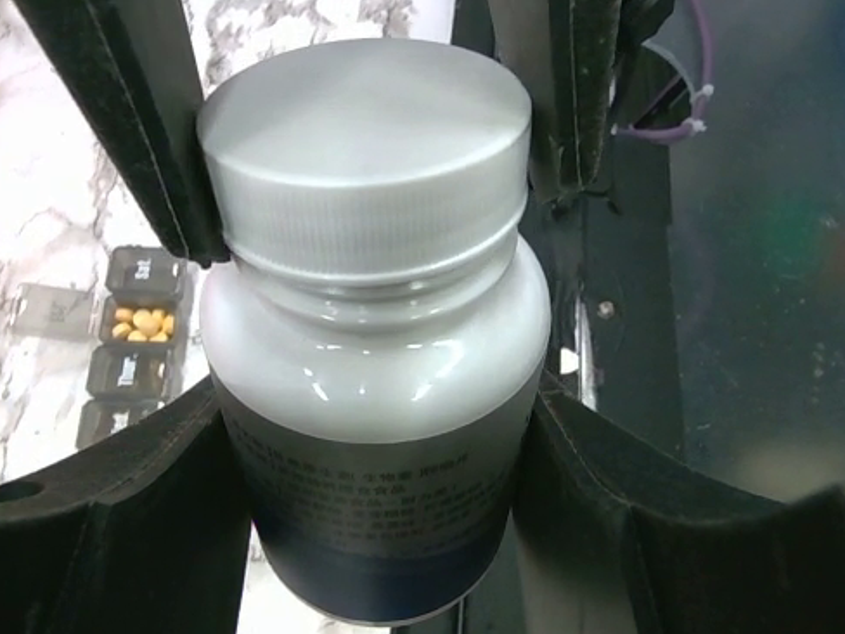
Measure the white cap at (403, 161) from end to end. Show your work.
True size ≈ 3.4 cm
Opposite edges: (206, 161), (527, 161)
Apparent size = 527 - 206 = 321 px
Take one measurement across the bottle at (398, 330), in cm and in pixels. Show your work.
True size ≈ 4.7 cm
Opposite edges: (204, 347), (549, 318)
Apparent size = √((549 - 204)² + (347 - 318)²) = 346 px
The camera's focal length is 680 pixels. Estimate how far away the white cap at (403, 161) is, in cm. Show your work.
Depth = focal length · true size / apparent size = 680 · 3.4 / 321 = 7.2 cm
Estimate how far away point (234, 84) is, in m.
0.082
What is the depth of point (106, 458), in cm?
8.8
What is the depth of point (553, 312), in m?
0.418
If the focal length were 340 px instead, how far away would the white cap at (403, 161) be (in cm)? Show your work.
Depth = focal length · true size / apparent size = 340 · 3.4 / 321 = 3.6 cm
